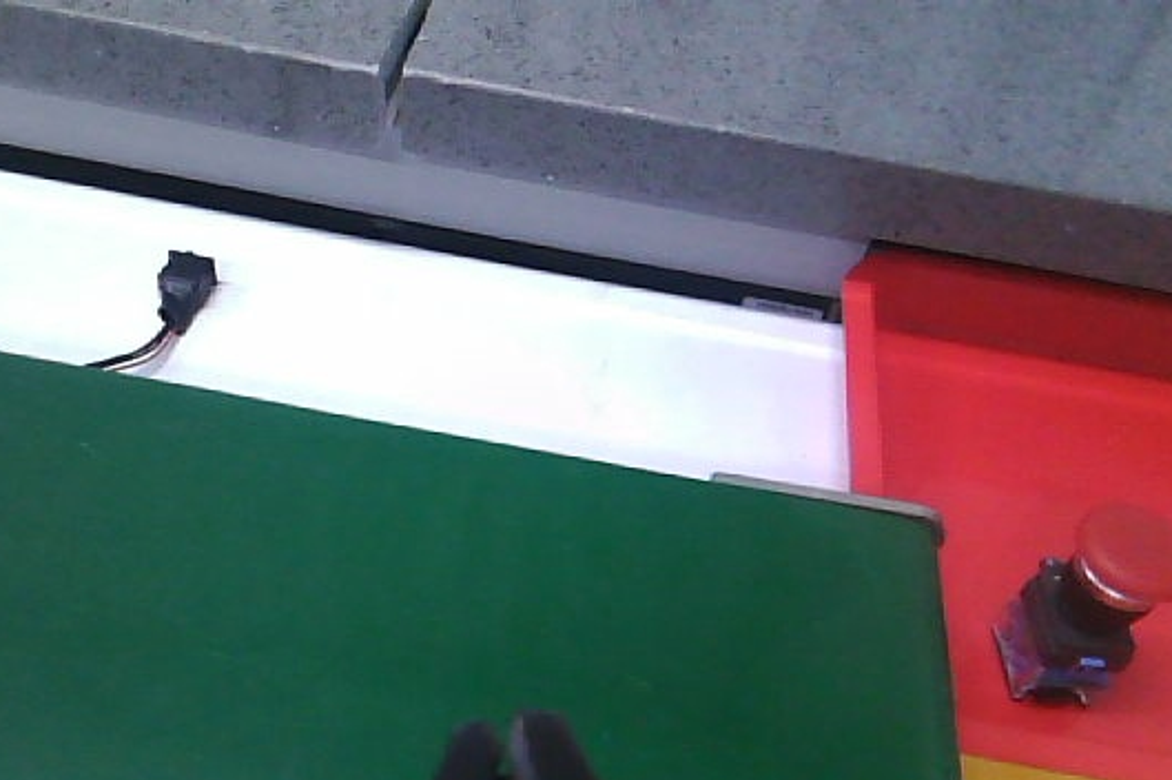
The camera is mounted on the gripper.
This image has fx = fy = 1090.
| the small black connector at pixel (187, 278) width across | 0.024 meters |
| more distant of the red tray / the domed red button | the red tray |
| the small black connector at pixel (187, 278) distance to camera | 0.492 meters |
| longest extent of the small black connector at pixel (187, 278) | 0.035 meters |
